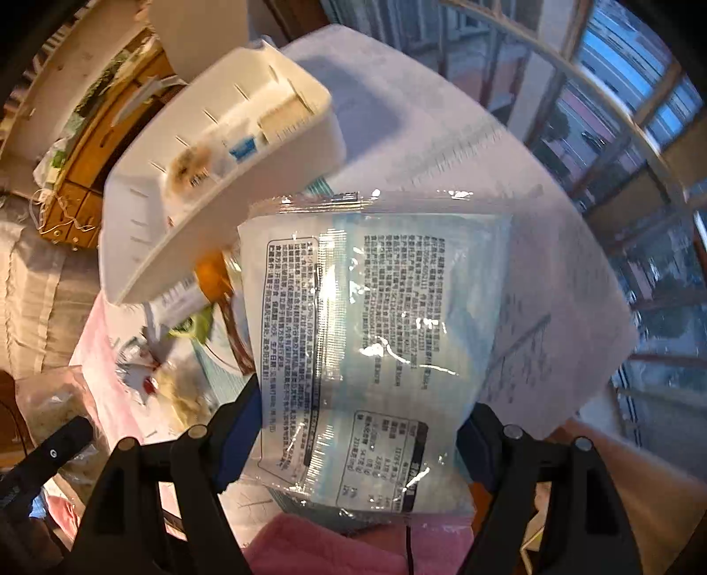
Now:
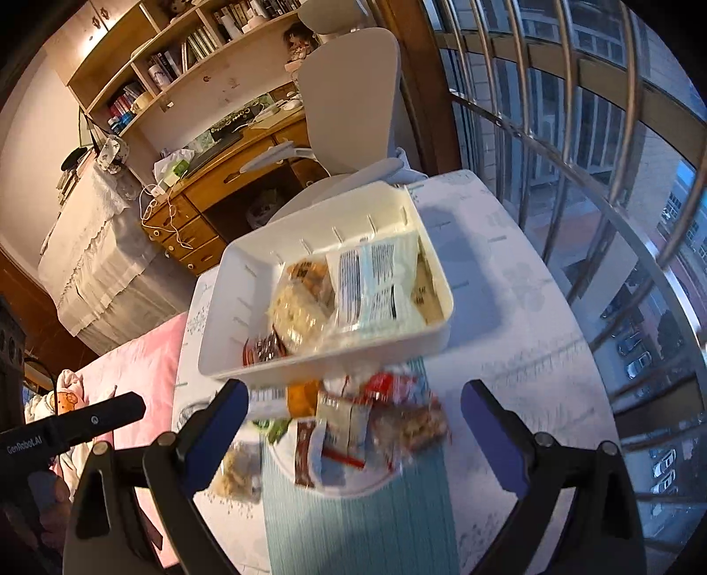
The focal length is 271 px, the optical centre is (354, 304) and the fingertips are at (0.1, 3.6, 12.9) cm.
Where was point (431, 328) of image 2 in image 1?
[309, 124]
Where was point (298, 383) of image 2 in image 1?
[204, 260]
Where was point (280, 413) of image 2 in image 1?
[197, 301]
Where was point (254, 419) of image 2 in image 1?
[175, 324]
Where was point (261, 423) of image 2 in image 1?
[186, 326]
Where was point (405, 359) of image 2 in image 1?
[305, 186]
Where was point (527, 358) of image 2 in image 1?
[441, 145]
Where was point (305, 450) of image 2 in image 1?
[233, 328]
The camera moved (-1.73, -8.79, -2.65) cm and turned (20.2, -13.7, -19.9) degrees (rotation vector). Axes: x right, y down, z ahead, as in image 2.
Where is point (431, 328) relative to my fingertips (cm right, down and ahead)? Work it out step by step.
Match in image 1: (309, 124)
Lens distortion: too large to triangulate
Estimated depth ≈ 22.8 cm
Right of the camera = (x − centre x) × depth ÷ focal length = (431 − 354) × 22.8 ÷ 271 = 6.5 cm
Down from the camera = (y − centre y) × depth ÷ focal length = (328 − 304) × 22.8 ÷ 271 = 2.0 cm
Offset = (right, down, depth) − fingertips = (6.5, 2.0, 22.8) − (0.1, 3.6, 12.9) = (6.4, -1.6, 9.9) cm
Between the fingers? no
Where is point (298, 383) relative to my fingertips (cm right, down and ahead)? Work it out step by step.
Match in image 1: (204, 260)
Lens distortion: too large to triangulate
Estimated depth ≈ 31.7 cm
Right of the camera ≈ -6.8 cm
Down from the camera ≈ 9.7 cm
Offset = (right, down, depth) − fingertips = (-6.8, 9.7, 31.7) − (0.1, 3.6, 12.9) = (-6.9, 6.1, 18.8) cm
Between the fingers? no
